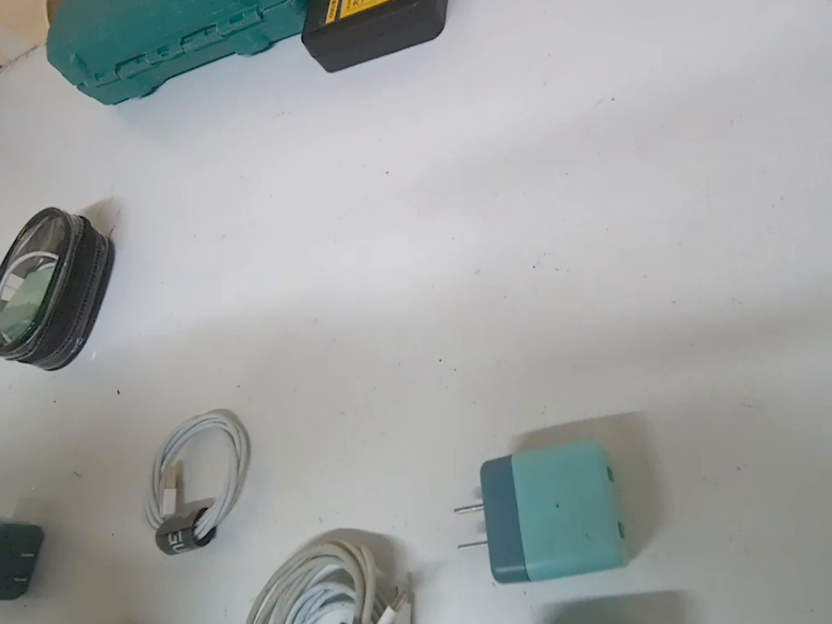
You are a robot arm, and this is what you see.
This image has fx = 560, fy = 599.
Determine the physical width of the teal plug adapter at 548,491.
1) 0.047 m 2) 0.032 m
1) 0.047 m
